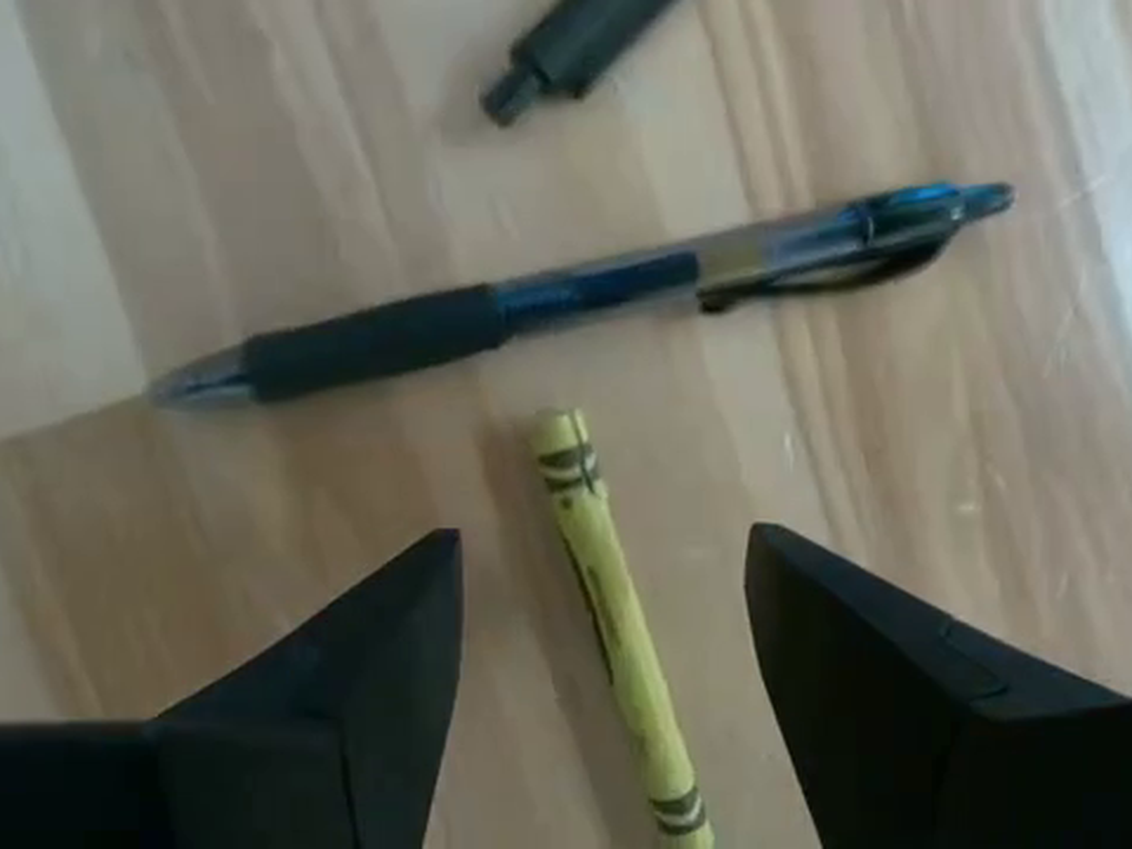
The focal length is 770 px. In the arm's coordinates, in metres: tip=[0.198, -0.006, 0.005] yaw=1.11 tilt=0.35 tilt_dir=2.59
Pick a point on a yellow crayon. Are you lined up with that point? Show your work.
Yellow crayon: pixel (616, 635)
Where the gripper would land: (595, 540)
Offset right in the image ~ 0.004 m
Offset up in the image ~ -0.016 m
Image right, in the arm's axes = (cos(yaw), sin(yaw)) = (cos(1.11), sin(1.11)) = (0.445, 0.896)
Image up, in the arm's axes = (-sin(yaw), cos(yaw)) = (-0.896, 0.445)
Move = offset right * image right + offset up * image up = 0.004 * (0.445, 0.896) + (-0.016) * (-0.896, 0.445) = (0.016, -0.004) m
New position = tip + move = (0.198, -0.006) + (0.016, -0.004) = (0.214, -0.010) m
Distance to move = sqrt(0.016**2 + (-0.004)**2) = 0.016 m
Lined up (within 0.02 m)? 0.016 < 0.02, so yes
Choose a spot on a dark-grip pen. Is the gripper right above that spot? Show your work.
Dark-grip pen: pixel (564, 300)
Where the gripper would land: (595, 540)
Offset right in the image ~ -0.005 m
Offset up in the image ~ 0.039 m
Image right, in the arm's axes = (cos(yaw), sin(yaw)) = (cos(1.11), sin(1.11)) = (0.445, 0.896)
Image up, in the arm's axes = (-sin(yaw), cos(yaw)) = (-0.896, 0.445)
Move = offset right * image right + offset up * image up = -0.005 * (0.445, 0.896) + 0.039 * (-0.896, 0.445) = (-0.037, 0.013) m
New position = tip + move = (0.198, -0.006) + (-0.037, 0.013) = (0.161, 0.007) m
Distance to move = sqrt((-0.037)**2 + 0.013**2) = 0.039 m
Lined up (within 0.02 m)? 0.039 >= 0.02, so no
